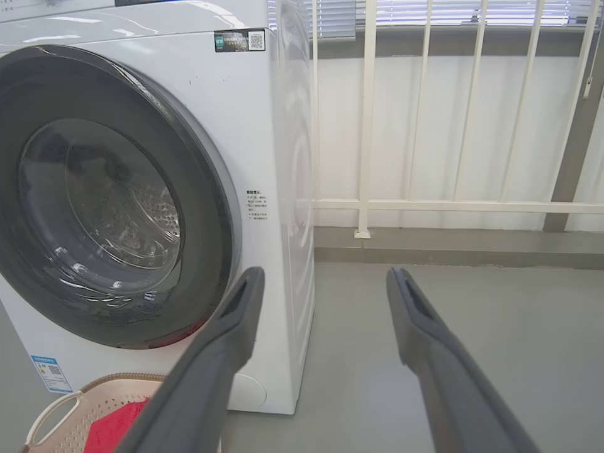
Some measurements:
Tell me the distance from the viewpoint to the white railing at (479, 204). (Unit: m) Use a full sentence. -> The scene depth at the white railing at (479, 204) is 1.110m.
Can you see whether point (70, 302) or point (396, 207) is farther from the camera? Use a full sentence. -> Of point (70, 302) and point (396, 207), the more remote from the camera is point (396, 207).
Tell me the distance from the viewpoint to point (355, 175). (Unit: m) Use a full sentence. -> The camera sees point (355, 175) at a depth of 1.160m.
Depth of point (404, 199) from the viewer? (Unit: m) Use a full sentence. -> Measured from the camera, point (404, 199) is 1.181m away.
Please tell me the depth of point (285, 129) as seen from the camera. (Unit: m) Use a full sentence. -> Along the camera's viewing axis, point (285, 129) is 0.452m out.
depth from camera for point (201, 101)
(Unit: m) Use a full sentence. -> Point (201, 101) appears at a camera distance of 0.398m.
